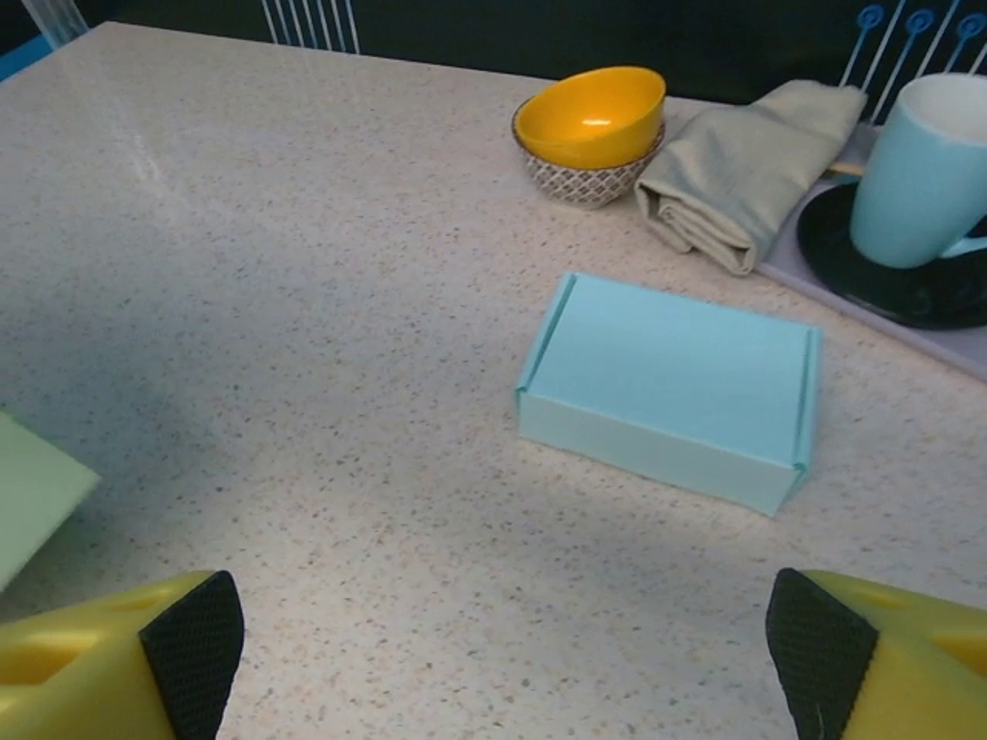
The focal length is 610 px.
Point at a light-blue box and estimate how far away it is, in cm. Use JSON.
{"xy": [690, 393], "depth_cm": 32.6}
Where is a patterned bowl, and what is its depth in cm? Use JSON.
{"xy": [583, 188], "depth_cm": 44.5}
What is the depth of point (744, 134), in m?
0.47
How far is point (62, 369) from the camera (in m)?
0.41
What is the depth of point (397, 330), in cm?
42.1
